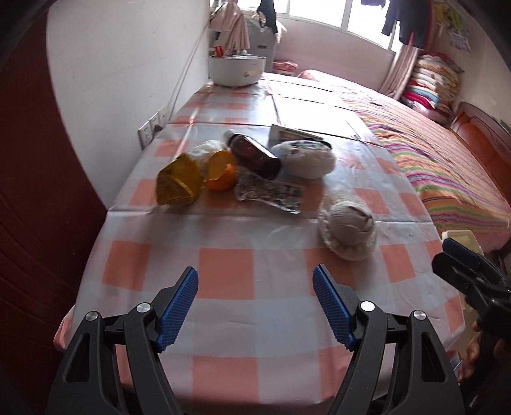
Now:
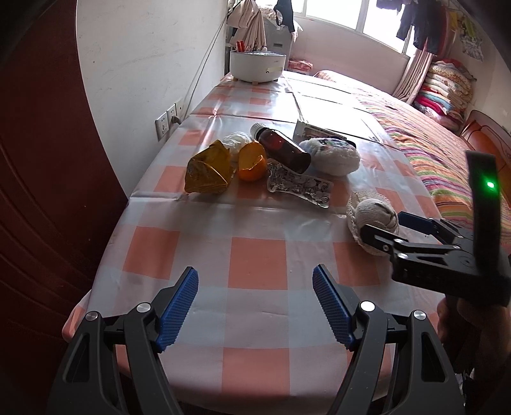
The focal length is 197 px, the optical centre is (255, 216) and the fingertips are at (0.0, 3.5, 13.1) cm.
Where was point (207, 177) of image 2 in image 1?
[175, 190]
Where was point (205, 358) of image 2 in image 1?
[177, 365]
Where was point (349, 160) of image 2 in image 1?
[322, 162]
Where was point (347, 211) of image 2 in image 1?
[318, 216]
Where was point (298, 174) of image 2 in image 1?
[268, 180]
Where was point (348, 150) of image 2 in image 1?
[321, 152]
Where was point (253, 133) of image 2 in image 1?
[225, 140]
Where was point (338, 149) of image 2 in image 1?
[310, 151]
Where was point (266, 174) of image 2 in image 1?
[235, 182]
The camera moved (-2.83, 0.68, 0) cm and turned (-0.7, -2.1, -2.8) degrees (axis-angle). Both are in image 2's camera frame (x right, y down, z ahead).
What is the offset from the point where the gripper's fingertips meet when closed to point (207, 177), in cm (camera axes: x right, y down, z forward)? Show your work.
Match in image 1: (175, 190)
Lens distortion: too large to triangulate
Depth: about 21.1 cm
Right of the camera: about -5.4 cm
Down from the camera: about -4.4 cm
From the fingertips = (right, down, depth) - fingertips = (-5.4, -4.4, 21.1) - (0.0, 3.5, 13.1) = (-5.4, -7.9, 8.0) cm
Is that point where the fingertips would close? no
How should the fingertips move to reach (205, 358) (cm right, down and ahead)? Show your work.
Match in image 1: (177, 365)
Lens distortion: too large to triangulate
Depth: about 12.9 cm
Right of the camera: about -4.2 cm
Down from the camera: about 11.9 cm
From the fingertips = (right, down, depth) - fingertips = (-4.2, 11.9, 12.9) - (0.0, 3.5, 13.1) = (-4.2, 8.4, -0.2) cm
Is that point where the fingertips would close? no
